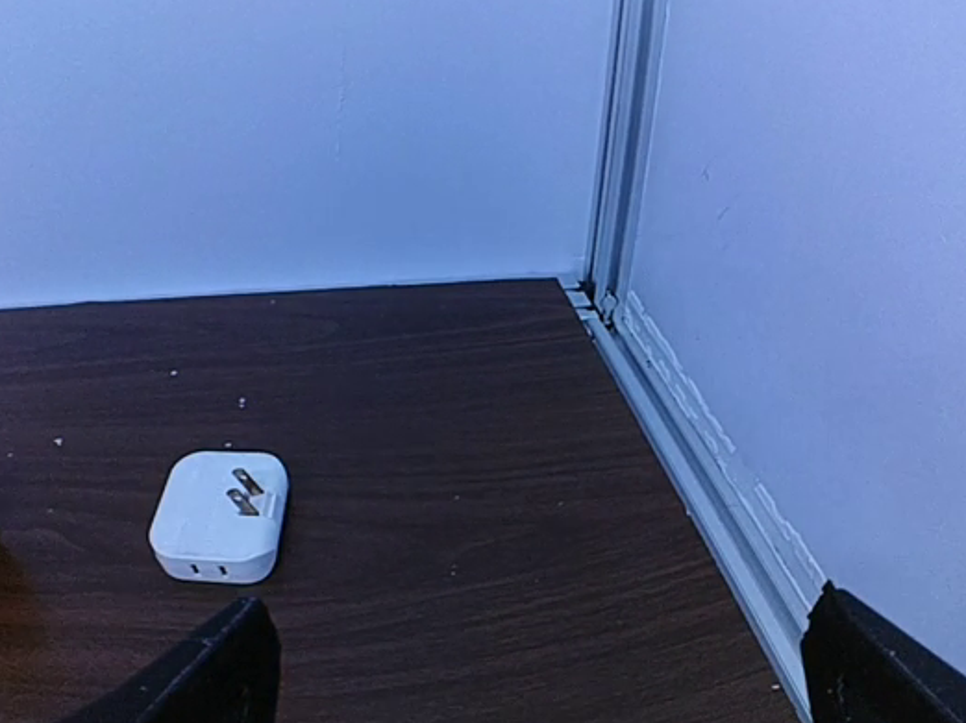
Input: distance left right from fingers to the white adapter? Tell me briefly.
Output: Roughly 13.4 cm left.
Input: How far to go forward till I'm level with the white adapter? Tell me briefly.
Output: Still 11.6 cm.
